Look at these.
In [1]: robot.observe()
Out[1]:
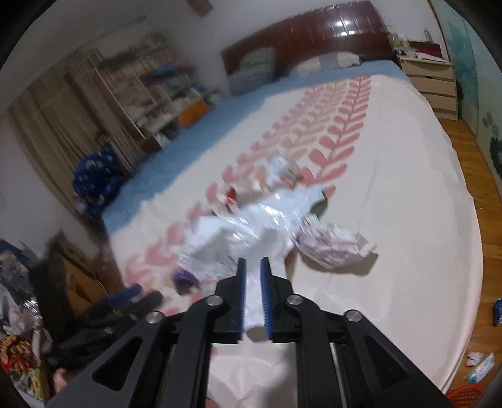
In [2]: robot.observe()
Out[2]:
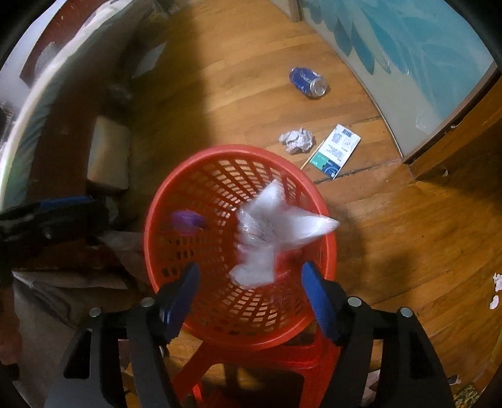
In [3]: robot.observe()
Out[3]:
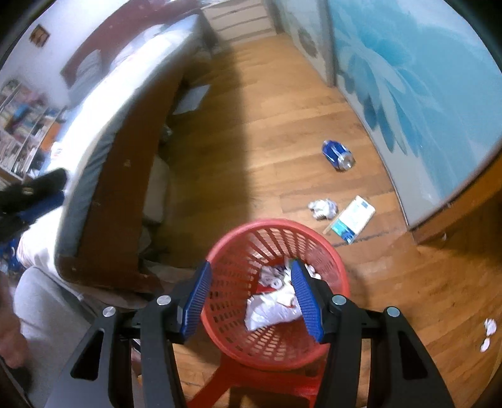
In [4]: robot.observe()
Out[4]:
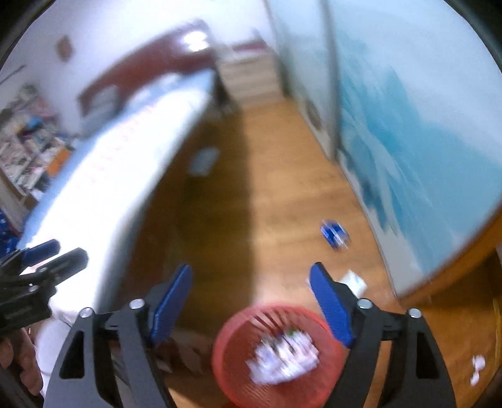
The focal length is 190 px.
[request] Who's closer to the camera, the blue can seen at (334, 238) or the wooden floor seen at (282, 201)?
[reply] The blue can
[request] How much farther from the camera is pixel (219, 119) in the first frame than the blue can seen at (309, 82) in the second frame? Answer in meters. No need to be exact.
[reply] 0.8 m
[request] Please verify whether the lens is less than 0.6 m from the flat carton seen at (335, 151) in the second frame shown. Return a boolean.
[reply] True
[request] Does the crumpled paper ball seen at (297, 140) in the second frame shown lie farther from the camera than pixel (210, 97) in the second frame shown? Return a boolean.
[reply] False
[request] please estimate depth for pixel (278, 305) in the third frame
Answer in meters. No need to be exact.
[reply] 0.4 m
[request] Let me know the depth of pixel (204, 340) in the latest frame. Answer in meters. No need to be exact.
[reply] 0.4 m
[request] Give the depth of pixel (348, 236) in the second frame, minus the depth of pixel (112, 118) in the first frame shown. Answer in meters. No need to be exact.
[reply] -1.3 m
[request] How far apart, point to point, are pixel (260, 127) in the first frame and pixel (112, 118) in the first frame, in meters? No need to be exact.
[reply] 2.0 m
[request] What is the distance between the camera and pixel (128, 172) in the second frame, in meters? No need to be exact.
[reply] 0.6 m
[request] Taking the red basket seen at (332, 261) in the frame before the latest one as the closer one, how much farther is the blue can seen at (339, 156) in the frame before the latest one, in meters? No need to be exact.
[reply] 0.3 m
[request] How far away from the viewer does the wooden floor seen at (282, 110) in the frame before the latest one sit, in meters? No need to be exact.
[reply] 0.8 m
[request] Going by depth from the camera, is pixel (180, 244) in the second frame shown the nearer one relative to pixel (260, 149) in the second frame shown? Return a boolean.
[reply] False
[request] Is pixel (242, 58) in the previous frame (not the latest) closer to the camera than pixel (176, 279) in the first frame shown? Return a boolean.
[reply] False
